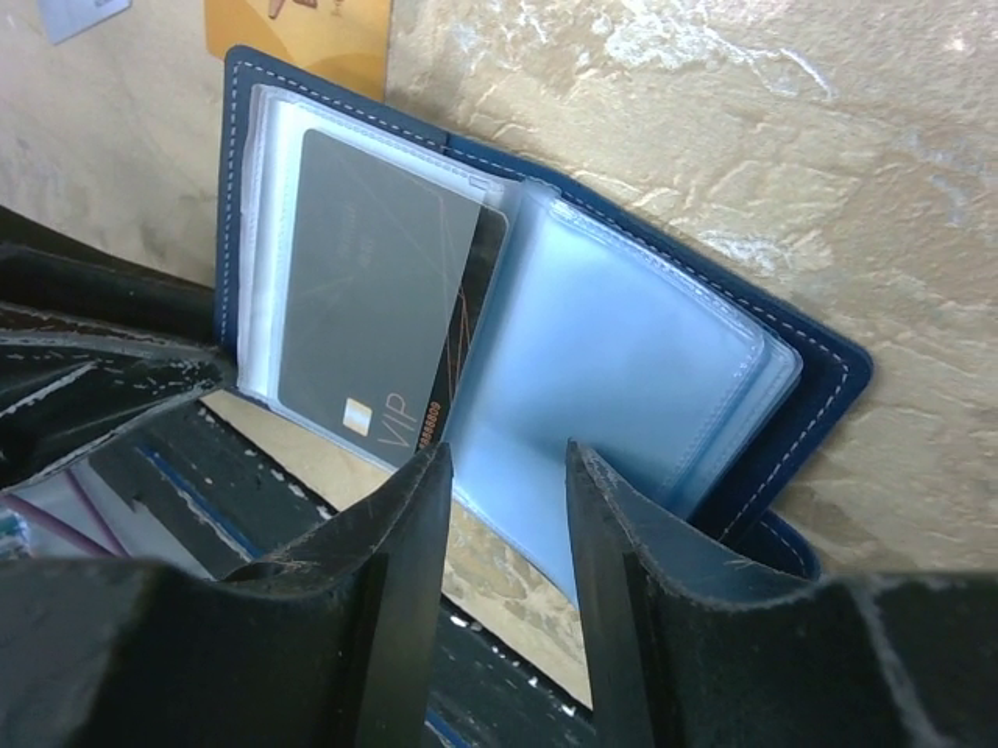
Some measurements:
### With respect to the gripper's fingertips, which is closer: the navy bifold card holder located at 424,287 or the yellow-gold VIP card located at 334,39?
The navy bifold card holder

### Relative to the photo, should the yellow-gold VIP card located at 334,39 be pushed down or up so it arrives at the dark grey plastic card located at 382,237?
Down

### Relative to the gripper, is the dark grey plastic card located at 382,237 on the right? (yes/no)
No

